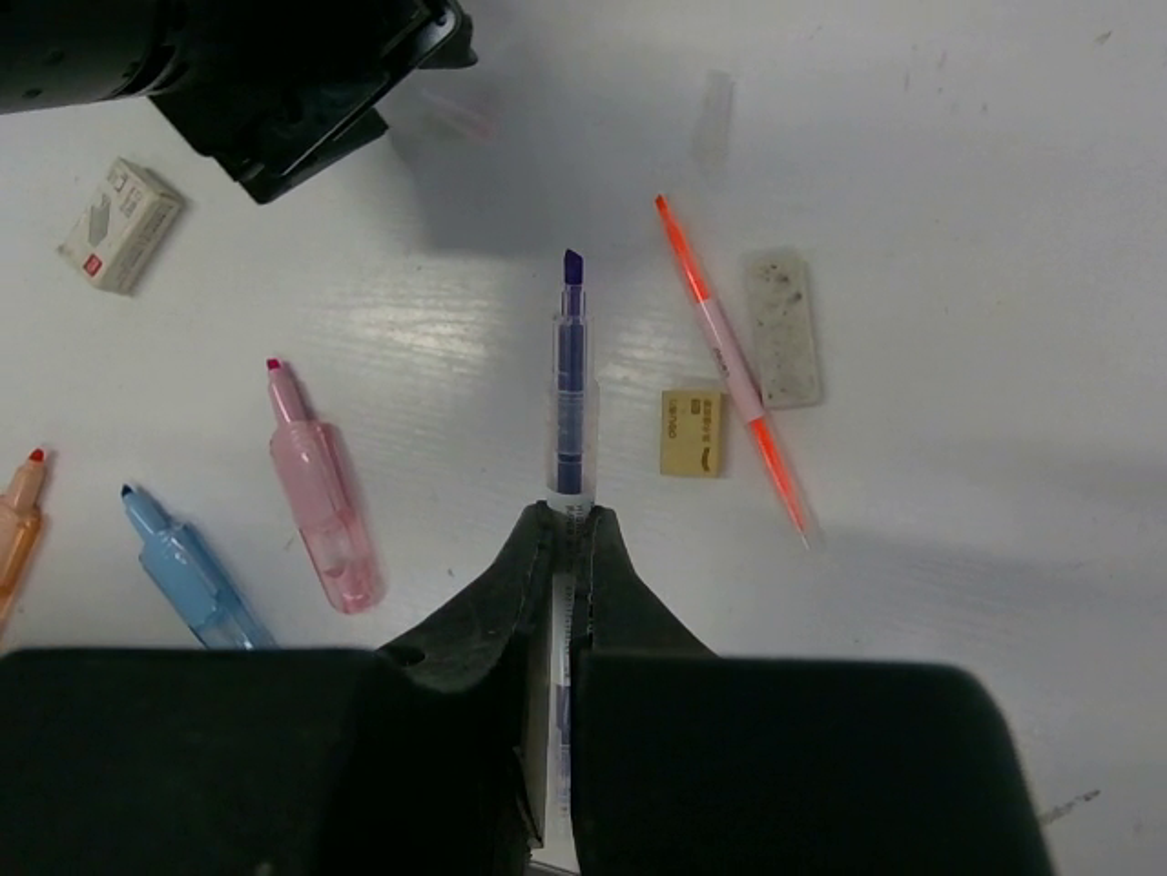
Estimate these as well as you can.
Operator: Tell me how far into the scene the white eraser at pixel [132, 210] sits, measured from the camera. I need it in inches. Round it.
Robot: 12 in.
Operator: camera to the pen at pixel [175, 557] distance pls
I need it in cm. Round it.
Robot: 32 cm.
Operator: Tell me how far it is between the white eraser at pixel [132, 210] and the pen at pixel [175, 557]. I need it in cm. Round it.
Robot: 16 cm.
